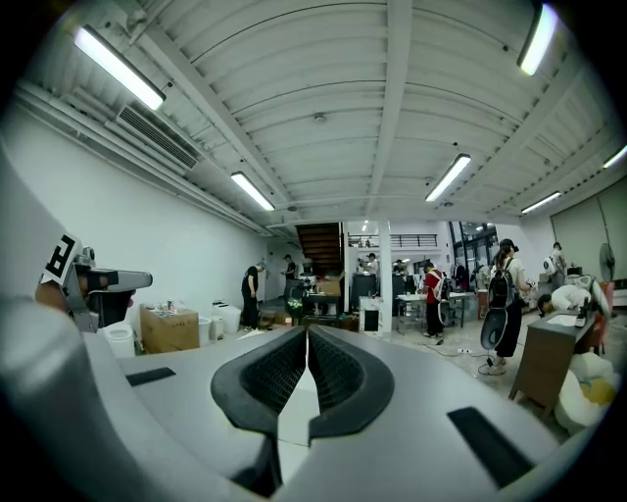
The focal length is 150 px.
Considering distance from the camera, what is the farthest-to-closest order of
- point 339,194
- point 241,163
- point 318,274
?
point 318,274 → point 339,194 → point 241,163

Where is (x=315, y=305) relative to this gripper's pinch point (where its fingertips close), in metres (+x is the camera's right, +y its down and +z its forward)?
(0.114, 1.095, 3.060)

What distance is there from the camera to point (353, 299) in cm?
338.4

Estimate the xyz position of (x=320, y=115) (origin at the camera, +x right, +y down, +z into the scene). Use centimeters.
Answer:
(10.5, -148.6, 125.8)

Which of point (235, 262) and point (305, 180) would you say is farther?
point (235, 262)

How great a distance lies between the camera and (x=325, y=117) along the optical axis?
128.6cm

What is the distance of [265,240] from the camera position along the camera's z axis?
4966 mm

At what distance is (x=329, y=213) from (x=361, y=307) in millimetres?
2330

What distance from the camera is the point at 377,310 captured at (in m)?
2.624

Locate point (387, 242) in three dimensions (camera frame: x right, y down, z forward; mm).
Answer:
(1771, -246, 3220)

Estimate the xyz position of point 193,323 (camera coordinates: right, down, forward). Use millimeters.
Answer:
(-1587, 943, 1590)

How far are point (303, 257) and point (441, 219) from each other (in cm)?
430.1

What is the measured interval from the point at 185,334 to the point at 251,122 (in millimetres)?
2717

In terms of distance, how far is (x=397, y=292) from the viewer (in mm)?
3245

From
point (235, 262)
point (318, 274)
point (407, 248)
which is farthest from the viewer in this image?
point (318, 274)

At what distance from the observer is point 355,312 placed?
3.297m

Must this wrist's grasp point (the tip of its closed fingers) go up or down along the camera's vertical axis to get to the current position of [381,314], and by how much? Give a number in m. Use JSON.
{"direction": "down", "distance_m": 1.121}

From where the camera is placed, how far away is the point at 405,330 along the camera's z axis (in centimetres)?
275.5

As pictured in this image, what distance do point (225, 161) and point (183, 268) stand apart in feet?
6.504

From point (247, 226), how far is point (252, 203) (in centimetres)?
83.5

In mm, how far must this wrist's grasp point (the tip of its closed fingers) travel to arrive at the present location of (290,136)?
2106

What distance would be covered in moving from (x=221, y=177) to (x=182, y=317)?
229.4 cm

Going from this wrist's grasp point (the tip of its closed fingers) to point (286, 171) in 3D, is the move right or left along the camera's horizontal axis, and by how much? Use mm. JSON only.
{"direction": "left", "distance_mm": 391}

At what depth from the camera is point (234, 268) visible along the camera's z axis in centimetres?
353.0

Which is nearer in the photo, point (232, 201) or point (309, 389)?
point (309, 389)

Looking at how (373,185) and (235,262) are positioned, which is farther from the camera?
(235,262)

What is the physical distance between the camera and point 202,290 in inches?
101.01
